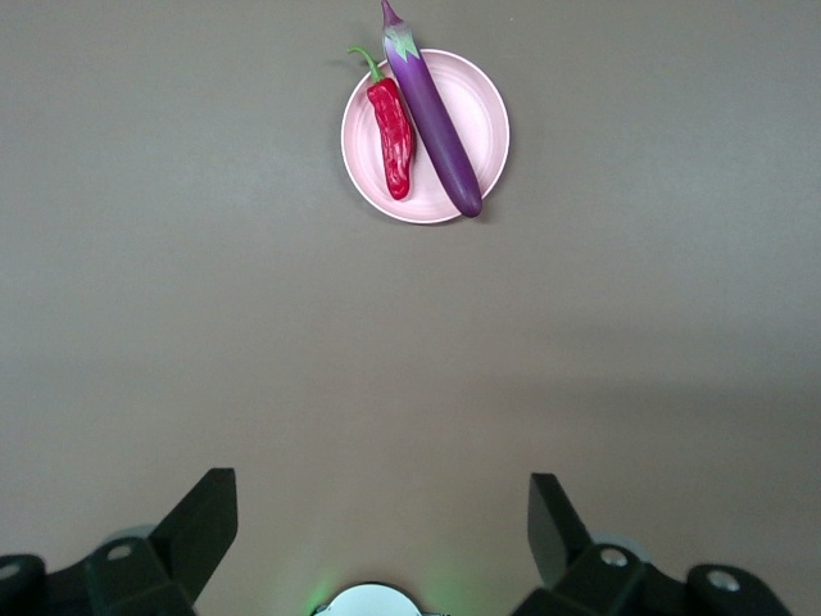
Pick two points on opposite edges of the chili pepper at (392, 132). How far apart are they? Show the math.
Real size ≈ 15.7 cm
Edge pixels: (370, 56), (409, 187)
Apparent size = √((409 - 370)² + (187 - 56)²) = 137 px
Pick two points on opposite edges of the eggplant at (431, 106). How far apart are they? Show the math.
Real size ≈ 3.7 cm
Edge pixels: (412, 115), (442, 102)
Apparent size = √((442 - 412)² + (115 - 102)²) = 33 px
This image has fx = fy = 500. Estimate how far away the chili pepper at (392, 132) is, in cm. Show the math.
Distance = focal length · real size / apparent size = 500 · 15.7 / 137 = 57.3 cm
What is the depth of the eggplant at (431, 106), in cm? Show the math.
Distance = focal length · real size / apparent size = 500 · 3.7 / 33 = 56.1 cm
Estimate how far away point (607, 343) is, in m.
0.632
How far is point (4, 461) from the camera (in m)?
0.710
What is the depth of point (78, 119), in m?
0.630
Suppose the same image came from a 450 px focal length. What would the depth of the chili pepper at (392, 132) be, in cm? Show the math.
Distance = focal length · real size / apparent size = 450 · 15.7 / 137 = 51.6 cm
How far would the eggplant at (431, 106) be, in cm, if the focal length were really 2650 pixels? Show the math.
Distance = focal length · real size / apparent size = 2650 · 3.7 / 33 = 297.1 cm
